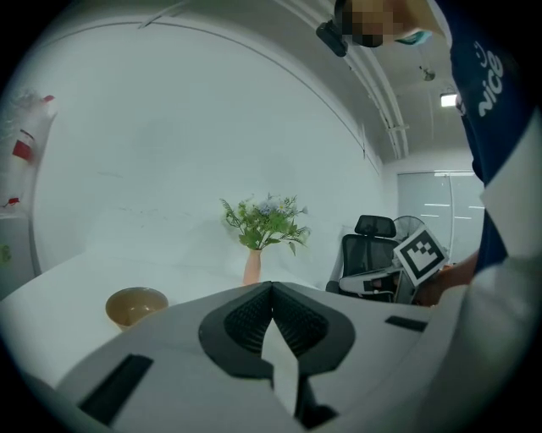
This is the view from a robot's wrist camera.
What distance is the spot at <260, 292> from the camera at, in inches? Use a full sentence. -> The spot at <260, 292> is at a depth of 3.4 in.
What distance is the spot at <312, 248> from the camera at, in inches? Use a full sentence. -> The spot at <312, 248> is at a depth of 33.0 in.
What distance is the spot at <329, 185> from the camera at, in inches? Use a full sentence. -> The spot at <329, 185> is at a depth of 36.3 in.
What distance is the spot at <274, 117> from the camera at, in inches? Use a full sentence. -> The spot at <274, 117> is at a depth of 24.6 in.
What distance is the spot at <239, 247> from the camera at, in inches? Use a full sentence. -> The spot at <239, 247> is at a depth of 22.0 in.
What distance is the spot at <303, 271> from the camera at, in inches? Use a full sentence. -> The spot at <303, 271> is at a depth of 31.7 in.
